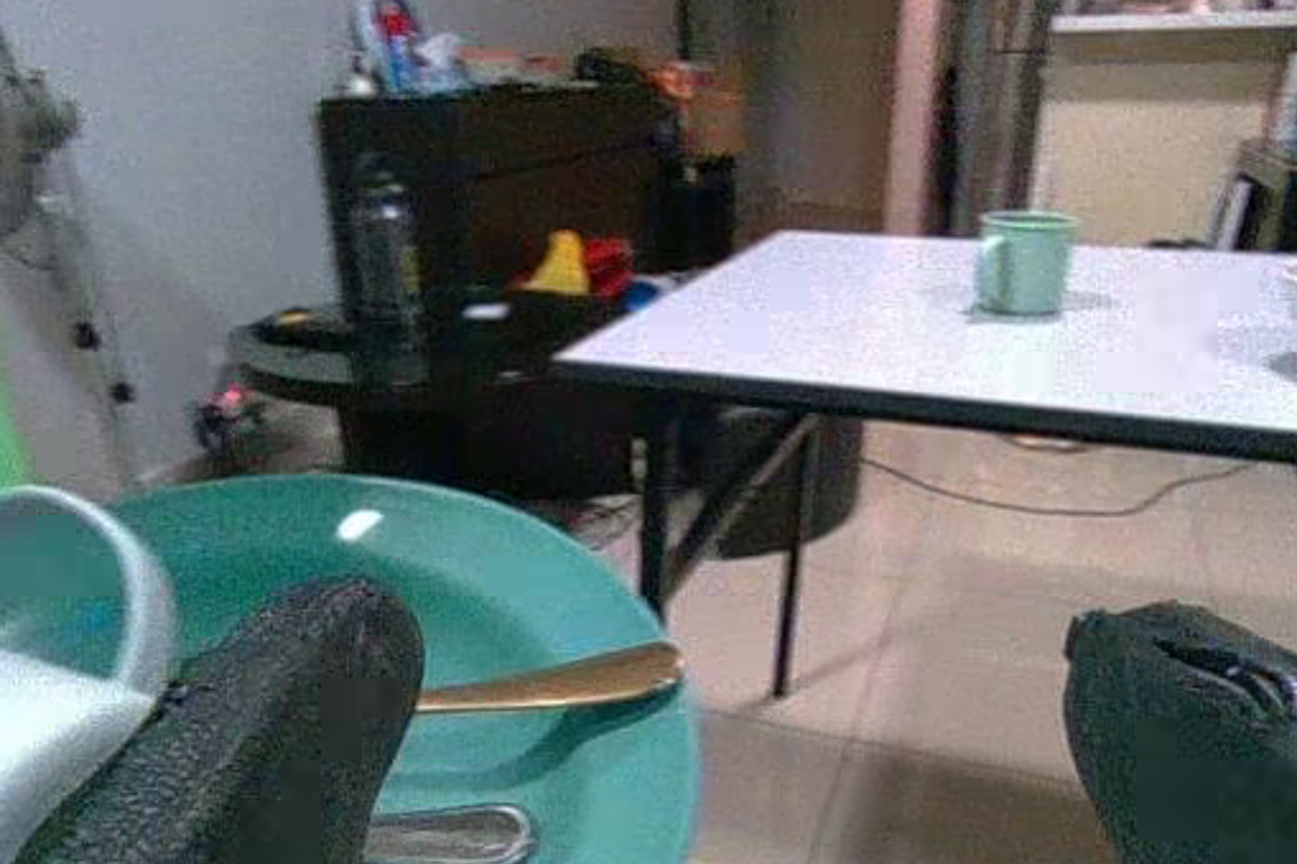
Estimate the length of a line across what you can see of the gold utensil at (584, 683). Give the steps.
True size ≈ 5.1 cm
Opposite edges: (433, 715), (680, 664)
Size in the image = √((680 - 433)² + (715 - 664)²) = 252 px
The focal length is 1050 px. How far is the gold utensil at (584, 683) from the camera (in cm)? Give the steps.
Distance = focal length · true size / size in the image = 1050 · 5.1 / 252 = 21.2 cm
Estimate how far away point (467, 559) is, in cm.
24.0
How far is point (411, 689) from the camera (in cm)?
10.1
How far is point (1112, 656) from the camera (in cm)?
9.2
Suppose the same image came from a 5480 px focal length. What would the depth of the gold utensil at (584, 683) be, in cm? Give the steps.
Distance = focal length · true size / size in the image = 5480 · 5.1 / 252 = 110.9 cm
